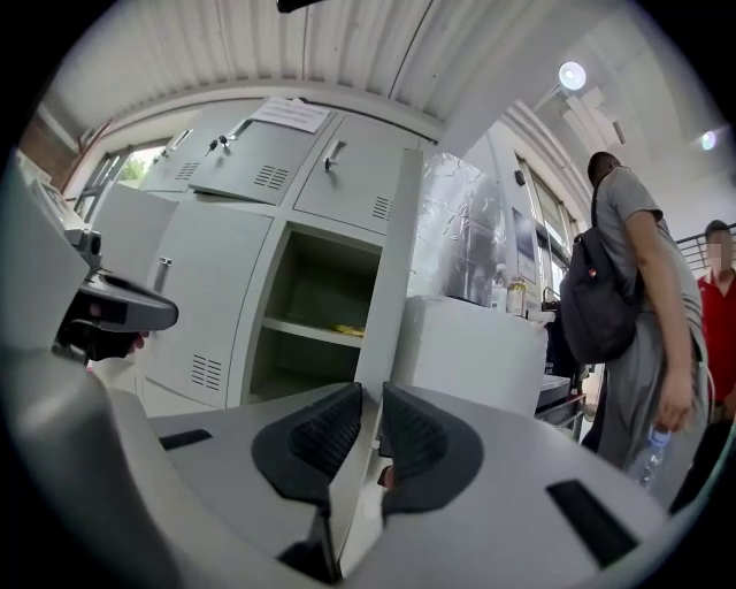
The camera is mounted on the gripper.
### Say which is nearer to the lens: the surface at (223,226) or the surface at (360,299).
The surface at (223,226)

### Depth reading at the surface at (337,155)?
38.6 cm

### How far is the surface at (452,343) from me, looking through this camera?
32.8 cm

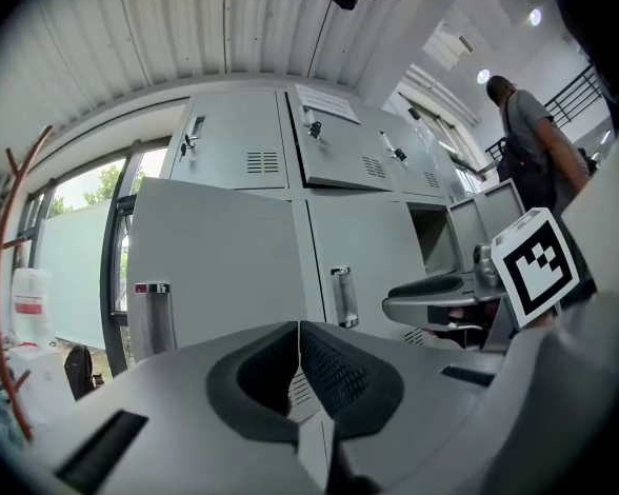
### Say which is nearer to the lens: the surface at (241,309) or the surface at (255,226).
The surface at (241,309)

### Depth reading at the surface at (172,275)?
15.4 cm

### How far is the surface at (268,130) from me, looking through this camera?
34.7 cm

